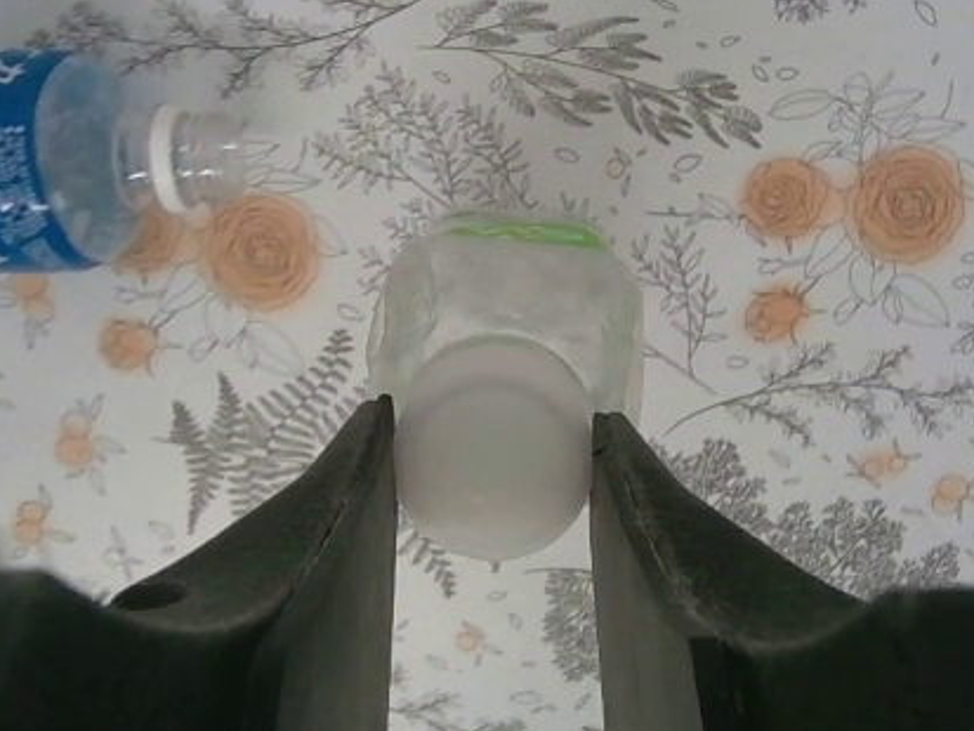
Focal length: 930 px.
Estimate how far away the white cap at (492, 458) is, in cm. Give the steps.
True size ≈ 3.5 cm
Opposite edges: (492, 338), (492, 560)
Size in the image = 560 - 338 = 222 px
Distance = focal length * true size / size in the image = 930 * 3.5 / 222 = 14.7 cm
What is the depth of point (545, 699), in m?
0.346
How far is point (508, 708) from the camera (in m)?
0.347
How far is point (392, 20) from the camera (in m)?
0.295
